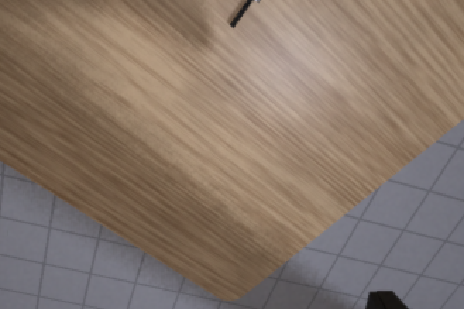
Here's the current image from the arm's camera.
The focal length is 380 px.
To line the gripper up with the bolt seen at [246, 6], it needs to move 3.3cm right.
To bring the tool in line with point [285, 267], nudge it right.
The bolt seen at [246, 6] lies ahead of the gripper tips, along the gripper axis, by 15.4cm.
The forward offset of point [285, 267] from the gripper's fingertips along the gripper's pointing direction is 16.3cm.
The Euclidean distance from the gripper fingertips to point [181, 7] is 17.2cm.
